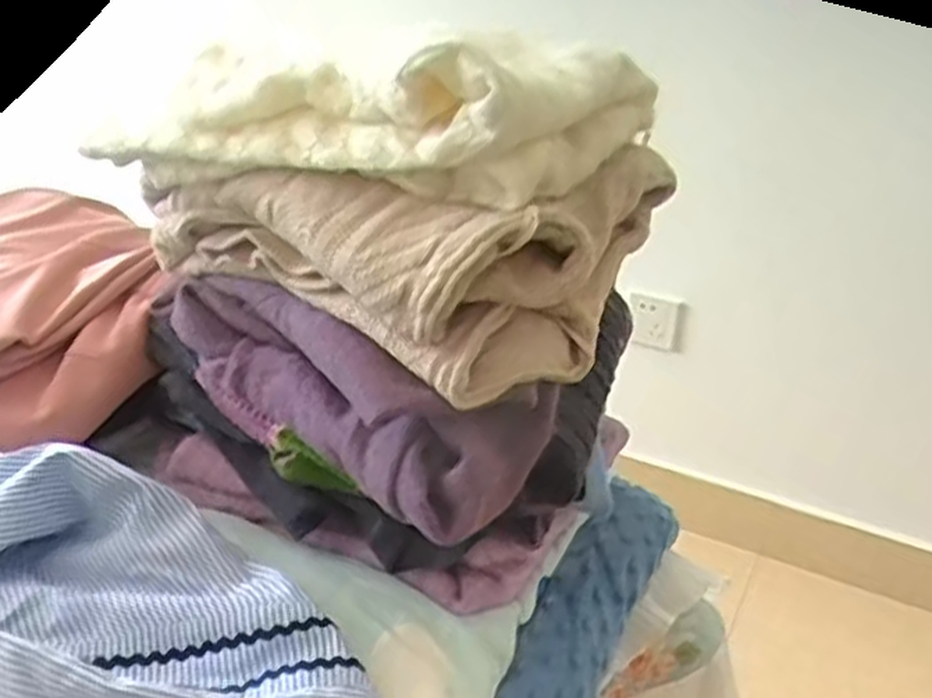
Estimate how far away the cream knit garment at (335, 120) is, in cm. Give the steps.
Opposite edges: (102, 120), (644, 131)
Actual span ≈ 33.4 cm
Apparent span = √((644 − 102)² + (131 − 120)²) = 542 px
Focal length ≈ 900 px
Depth = focal length × actual span ÷ apparent span = 900 × 33.4 ÷ 542 = 55.5 cm
